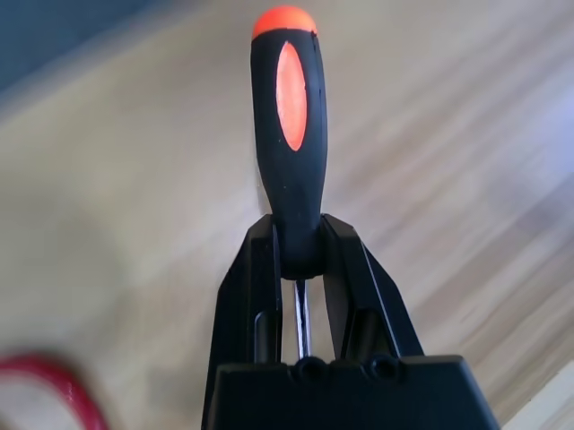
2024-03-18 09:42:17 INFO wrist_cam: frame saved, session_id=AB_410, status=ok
Depth estimate for the surface at (532, 347), please. Measure in centimetres. A rough figure will do. Say it as you would aloud.
fourteen centimetres
Tell me how far into the scene the surface at (275, 21) sits, measured from the camera. Measure in centimetres. A rough figure will do. Say it as you would aloud.
twelve centimetres
Determine whether the thin orange-and-black screwdriver at (289, 135) or the surface at (459, 151) is closer to the camera.
the thin orange-and-black screwdriver at (289, 135)
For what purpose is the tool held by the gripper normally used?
It is normally used for tightening or loosening screws.
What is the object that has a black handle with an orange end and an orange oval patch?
The object is a screwdriver.
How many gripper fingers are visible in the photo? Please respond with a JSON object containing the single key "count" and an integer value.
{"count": 2}
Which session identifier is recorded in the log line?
AB_410
depth from camera for the surface at (507, 231)
Measure in centimetres. A rough figure will do. Say it as you would aloud.
fifteen centimetres
